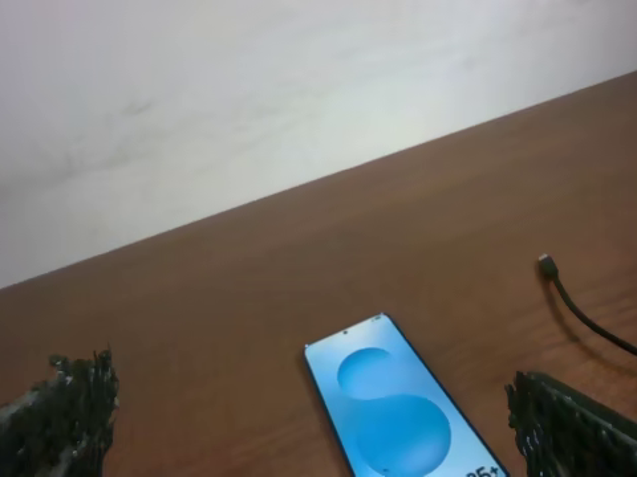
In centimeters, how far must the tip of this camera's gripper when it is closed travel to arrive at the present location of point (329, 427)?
20.9

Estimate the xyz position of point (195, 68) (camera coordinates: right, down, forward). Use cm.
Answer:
(-15.4, -21.5, 54.2)

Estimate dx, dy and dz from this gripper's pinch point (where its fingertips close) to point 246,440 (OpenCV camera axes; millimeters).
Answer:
(-49, 103, 196)

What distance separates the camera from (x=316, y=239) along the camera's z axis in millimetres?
497

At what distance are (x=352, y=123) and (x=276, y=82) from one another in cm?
12.3

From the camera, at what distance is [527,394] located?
0.096m

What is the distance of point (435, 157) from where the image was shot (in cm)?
60.4

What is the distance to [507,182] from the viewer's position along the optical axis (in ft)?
1.626

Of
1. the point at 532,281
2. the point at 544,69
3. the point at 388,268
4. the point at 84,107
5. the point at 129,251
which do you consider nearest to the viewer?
the point at 532,281

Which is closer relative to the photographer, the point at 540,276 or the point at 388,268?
the point at 540,276

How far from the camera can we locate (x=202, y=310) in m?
0.433

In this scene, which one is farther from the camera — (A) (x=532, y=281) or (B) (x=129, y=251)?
(B) (x=129, y=251)

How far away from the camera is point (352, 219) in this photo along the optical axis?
51.3cm

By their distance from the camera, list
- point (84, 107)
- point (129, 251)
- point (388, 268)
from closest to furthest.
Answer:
point (388, 268), point (84, 107), point (129, 251)

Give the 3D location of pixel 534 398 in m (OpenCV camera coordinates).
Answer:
(0.047, 0.035, 0.093)

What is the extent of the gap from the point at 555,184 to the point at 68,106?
0.576 meters

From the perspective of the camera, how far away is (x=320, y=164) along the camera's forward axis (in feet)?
2.090

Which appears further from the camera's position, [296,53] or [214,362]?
[296,53]

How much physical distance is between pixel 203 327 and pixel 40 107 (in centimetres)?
35.0

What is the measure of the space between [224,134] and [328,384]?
39.6cm

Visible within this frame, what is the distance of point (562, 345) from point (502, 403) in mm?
64

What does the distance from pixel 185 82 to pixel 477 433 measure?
1.651 ft

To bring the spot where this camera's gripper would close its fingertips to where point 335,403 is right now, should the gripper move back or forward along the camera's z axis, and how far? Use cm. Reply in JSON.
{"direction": "forward", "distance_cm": 19.5}

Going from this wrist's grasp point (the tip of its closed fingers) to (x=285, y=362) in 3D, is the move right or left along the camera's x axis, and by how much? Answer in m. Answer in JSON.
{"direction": "left", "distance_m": 0.026}

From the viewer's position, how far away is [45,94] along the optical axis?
514mm

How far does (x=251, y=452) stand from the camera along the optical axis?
0.925ft

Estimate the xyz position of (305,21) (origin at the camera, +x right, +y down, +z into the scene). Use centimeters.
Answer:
(-1.6, -27.7, 54.9)
